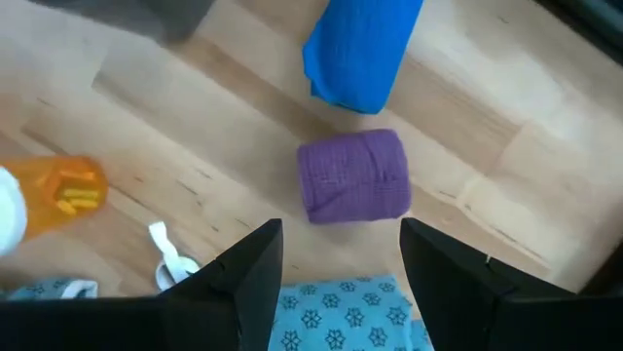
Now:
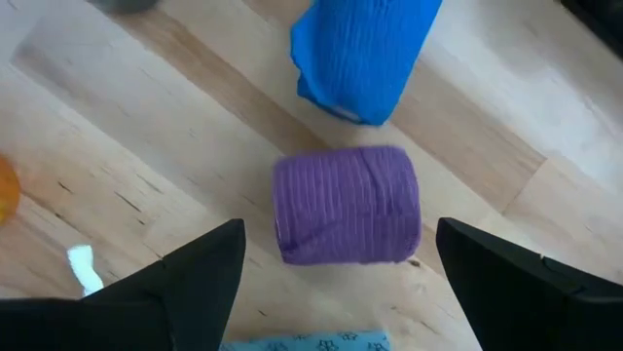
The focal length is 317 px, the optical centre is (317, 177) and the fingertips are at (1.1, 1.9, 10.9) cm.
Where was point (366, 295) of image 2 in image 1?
[375, 247]
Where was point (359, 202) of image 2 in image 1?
[362, 174]
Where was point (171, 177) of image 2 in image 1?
[218, 166]
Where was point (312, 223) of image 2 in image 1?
[329, 192]
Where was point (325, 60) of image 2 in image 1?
[330, 70]
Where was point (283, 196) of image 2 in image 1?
[307, 173]
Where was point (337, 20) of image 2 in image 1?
[337, 37]
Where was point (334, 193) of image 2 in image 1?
[343, 168]
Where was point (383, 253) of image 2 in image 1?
[383, 212]
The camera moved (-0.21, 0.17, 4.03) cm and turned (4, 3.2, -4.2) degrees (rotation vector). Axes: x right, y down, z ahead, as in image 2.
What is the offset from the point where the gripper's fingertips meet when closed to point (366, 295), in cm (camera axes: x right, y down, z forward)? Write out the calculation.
In image 1: (375, 247)
Lens distortion: small
Corrected for the turn = (375, 247) rotated by (-4, -3.2, 4.2) degrees = (352, 273)
Parallax in y = 273 - 295 = -22 px
Pixels from centre = 273 - 177 = 96 px
Depth = (focal length * move down - pixels from centre * move ahead) / parallax = (317 * 0.17 - 96 * 4.03) / (-22) = (53.89 - 386.88) / (-22) = -332.99 / (-22) = 15.1 cm
Right of the camera = (x - centre x) * depth / focal length = (366 - 317) * 15.1 / 317 = 2.3 cm
Down from the camera = (y - centre y) * depth / focal length = (295 - 177) * 15.1 / 317 = 5.6 cm
From the fingertips = (right, down, depth) - fingertips = (2.3, 5.6, 15.1) - (1.1, 1.9, 10.9) = (1.2, 3.7, 4.2) cm
Between the fingers? no
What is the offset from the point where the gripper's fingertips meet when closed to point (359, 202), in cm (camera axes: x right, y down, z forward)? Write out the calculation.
In image 1: (362, 174)
Lens distortion: small
Corrected for the turn = (362, 174) rotated by (-4, -3.2, 4.2) degrees = (343, 199)
Parallax in x = 343 - 359 = -16 px
Pixels from centre = 343 - 317 = 26 px
Depth = (focal length * move right - pixels from centre * move ahead) / parallax = (317 * (-0.21) - 26 * 4.03) / (-16) = (-66.57 - 104.78) / (-16) = -171.35 / (-16) = 10.7 cm
Right of the camera = (x - centre x) * depth / focal length = (359 - 317) * 10.7 / 317 = 1.4 cm
Down from the camera = (y - centre y) * depth / focal length = (202 - 177) * 10.7 / 317 = 0.8 cm
From the fingertips = (right, down, depth) - fingertips = (1.4, 0.8, 10.7) - (1.1, 1.9, 10.9) = (0.3, -1.1, -0.2) cm
Between the fingers? yes
